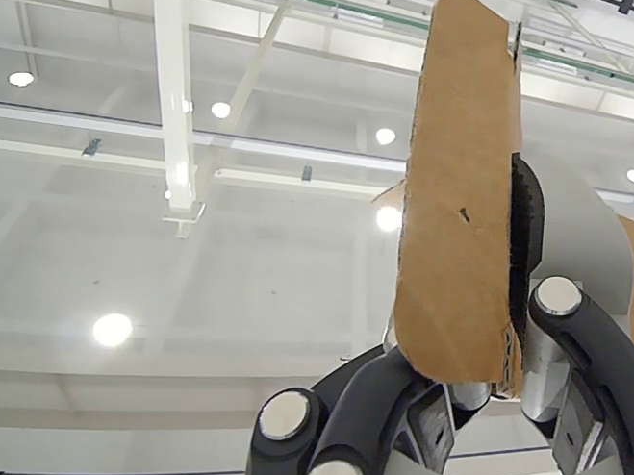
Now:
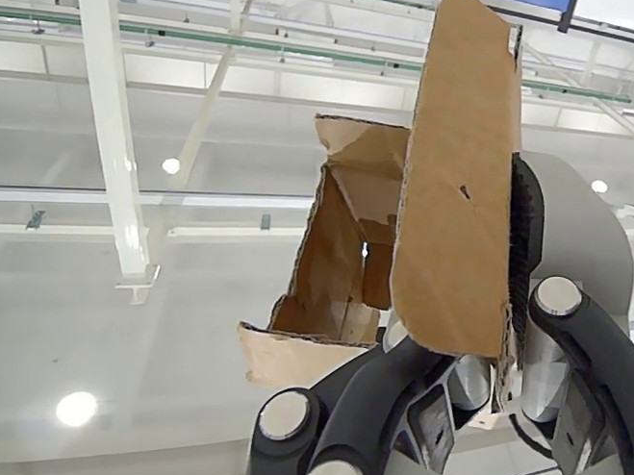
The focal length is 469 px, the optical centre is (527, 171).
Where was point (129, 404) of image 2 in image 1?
[162, 330]
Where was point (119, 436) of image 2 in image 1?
[150, 359]
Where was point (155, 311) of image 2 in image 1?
[196, 245]
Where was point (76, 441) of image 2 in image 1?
[109, 360]
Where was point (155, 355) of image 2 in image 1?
[192, 287]
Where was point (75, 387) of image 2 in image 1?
[113, 309]
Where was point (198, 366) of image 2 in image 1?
[231, 303]
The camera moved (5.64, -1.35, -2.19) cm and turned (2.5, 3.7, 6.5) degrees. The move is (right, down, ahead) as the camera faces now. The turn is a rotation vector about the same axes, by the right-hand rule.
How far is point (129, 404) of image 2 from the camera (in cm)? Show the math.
Match in image 1: (162, 330)
Lens distortion: too large to triangulate
Depth by eye ≈ 295.9 cm
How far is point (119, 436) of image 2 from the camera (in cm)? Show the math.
Match in image 1: (150, 359)
Lens distortion: too large to triangulate
Depth by eye ≈ 284.9 cm
